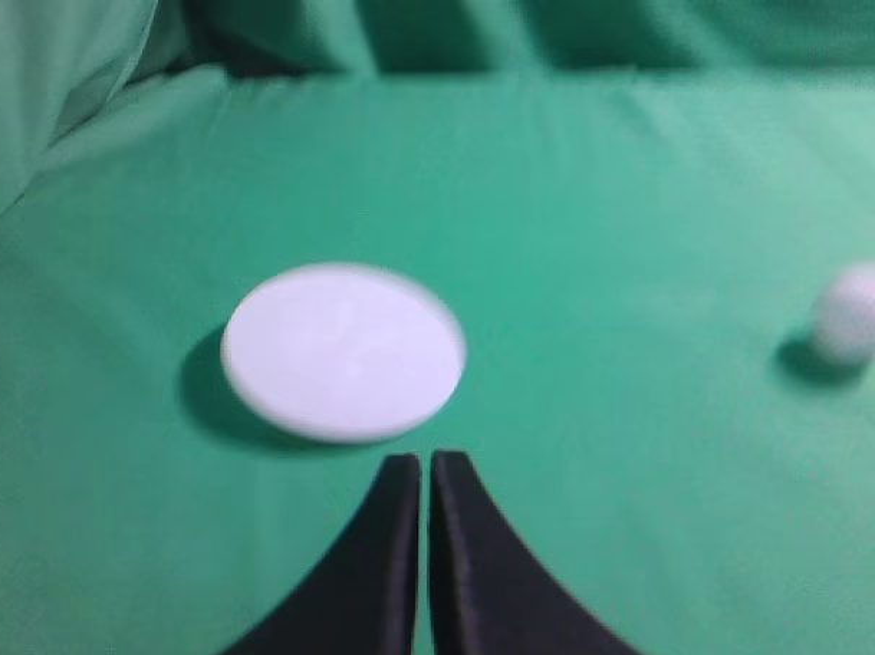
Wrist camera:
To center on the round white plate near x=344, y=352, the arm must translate left.
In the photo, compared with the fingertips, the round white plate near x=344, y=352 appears higher.
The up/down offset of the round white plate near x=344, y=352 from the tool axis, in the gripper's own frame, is 6.5 cm down.
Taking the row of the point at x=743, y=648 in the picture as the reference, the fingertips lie above it.
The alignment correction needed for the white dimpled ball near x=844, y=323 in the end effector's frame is 20.5 cm to the right and 5.3 cm down.
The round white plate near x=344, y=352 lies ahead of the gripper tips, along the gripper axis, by 21.5 cm.
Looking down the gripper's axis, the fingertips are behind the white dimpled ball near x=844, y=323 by 22.4 cm.
